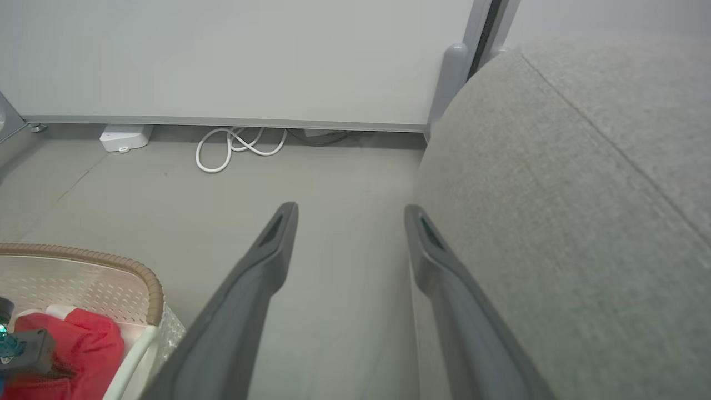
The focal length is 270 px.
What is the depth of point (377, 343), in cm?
35.5
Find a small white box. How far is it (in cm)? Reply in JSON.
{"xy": [125, 136], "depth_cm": 60.4}
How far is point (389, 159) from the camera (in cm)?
61.9
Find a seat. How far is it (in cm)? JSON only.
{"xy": [555, 195], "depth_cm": 11.4}
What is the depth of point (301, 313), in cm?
38.0
